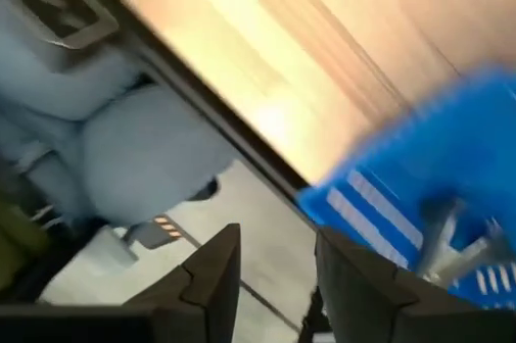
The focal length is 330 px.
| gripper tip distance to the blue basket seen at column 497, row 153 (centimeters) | 15.0 |
